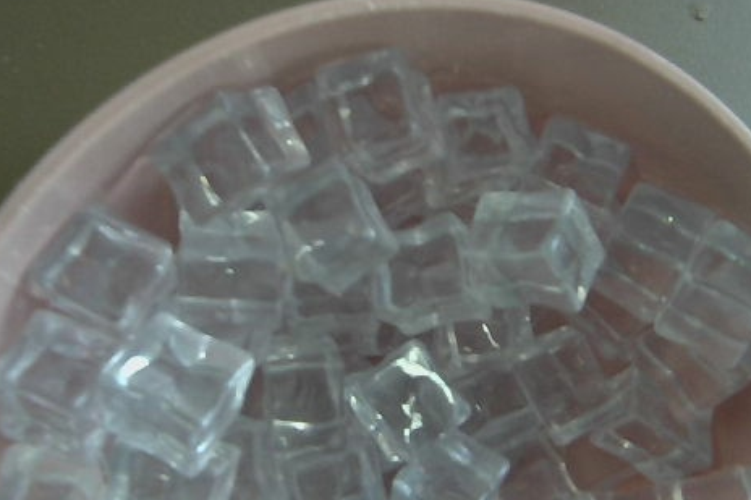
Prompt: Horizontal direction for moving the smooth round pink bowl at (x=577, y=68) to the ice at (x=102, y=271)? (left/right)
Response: Left

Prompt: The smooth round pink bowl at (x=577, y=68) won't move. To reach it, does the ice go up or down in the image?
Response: Up

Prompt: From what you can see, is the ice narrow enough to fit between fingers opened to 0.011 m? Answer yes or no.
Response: No

